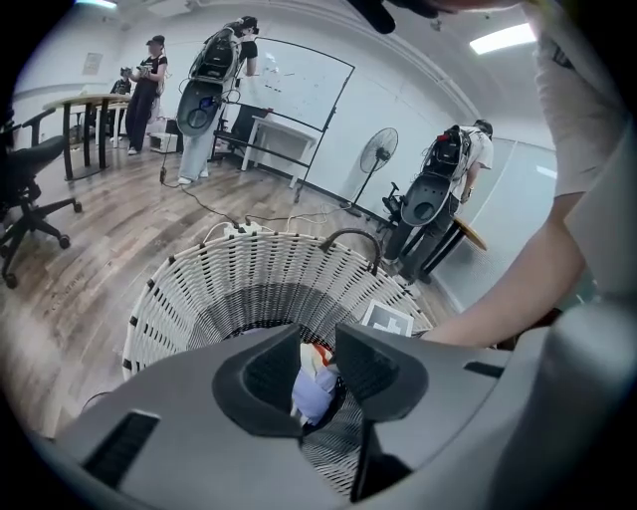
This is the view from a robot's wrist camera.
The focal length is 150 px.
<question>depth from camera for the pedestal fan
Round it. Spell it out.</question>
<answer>One hundred ninety-two centimetres</answer>
